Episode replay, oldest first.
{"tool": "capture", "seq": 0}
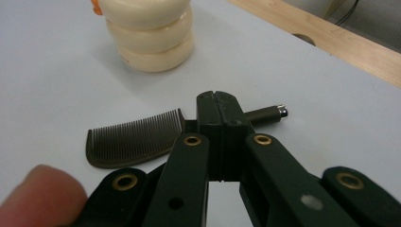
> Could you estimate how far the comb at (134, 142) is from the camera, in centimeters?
22.0 cm
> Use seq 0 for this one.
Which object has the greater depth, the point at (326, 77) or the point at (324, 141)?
the point at (326, 77)
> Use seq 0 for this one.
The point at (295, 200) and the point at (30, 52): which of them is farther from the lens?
the point at (30, 52)
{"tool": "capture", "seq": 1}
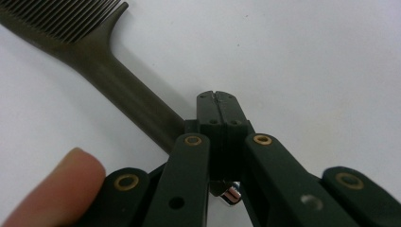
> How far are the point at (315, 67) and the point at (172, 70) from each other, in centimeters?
8.7 cm
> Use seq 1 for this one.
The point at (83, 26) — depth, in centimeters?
11.4 cm
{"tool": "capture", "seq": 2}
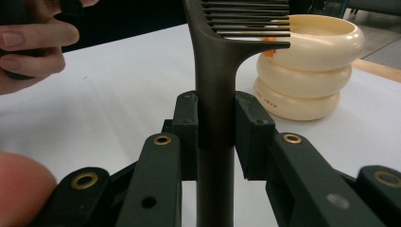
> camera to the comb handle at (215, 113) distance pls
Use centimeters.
9.0 cm
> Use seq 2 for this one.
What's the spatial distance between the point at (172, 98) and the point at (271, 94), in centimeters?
13.5 cm
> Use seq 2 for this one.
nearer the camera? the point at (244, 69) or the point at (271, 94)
the point at (271, 94)
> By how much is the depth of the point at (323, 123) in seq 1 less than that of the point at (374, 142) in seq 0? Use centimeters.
9.9 cm
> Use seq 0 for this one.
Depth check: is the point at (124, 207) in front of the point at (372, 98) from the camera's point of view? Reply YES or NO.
YES
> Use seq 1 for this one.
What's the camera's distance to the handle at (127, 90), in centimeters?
11.2 cm
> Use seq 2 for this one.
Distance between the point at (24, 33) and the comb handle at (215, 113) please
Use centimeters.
16.4 cm
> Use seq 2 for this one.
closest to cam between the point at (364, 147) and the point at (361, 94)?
the point at (364, 147)
